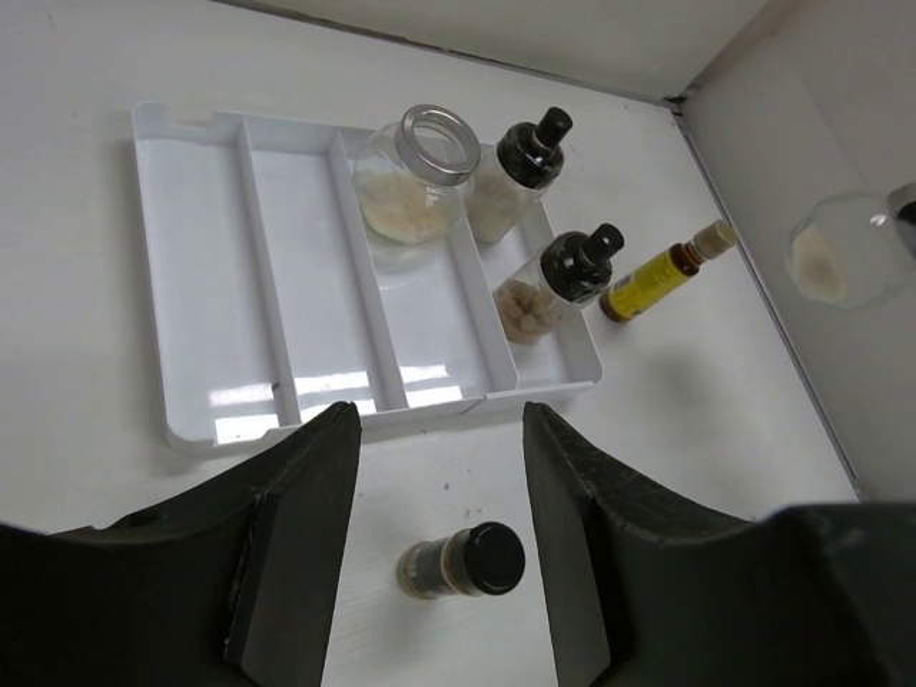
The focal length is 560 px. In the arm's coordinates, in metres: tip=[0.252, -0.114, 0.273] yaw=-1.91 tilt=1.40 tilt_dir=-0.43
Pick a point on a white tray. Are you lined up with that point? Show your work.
White tray: pixel (291, 314)
Spot straight below the gripper: (264, 551)
Error right in the picture ≈ -0.008 m (measured in the arm's xy plane; from this camera angle, the point appears right of the landing spot)
Error up in the picture ≈ 0.174 m
Picture right, in the arm's axes = (cos(yaw), sin(yaw)) = (cos(-1.91), sin(-1.91)) = (-0.333, -0.943)
Picture up, in the arm's axes = (-sin(yaw), cos(yaw)) = (0.943, -0.333)
Move = error right × picture right + error up × picture up = -0.008 × (-0.333, -0.943) + 0.174 × (0.943, -0.333) = (0.167, -0.050) m
Target = tip + move = (0.252, -0.114) + (0.167, -0.050) = (0.419, -0.164) m
Length of the move = √(0.167² + (-0.050)²) = 0.174 m
Lined up (within 0.02 m)? 0.174 ≥ 0.02, so no
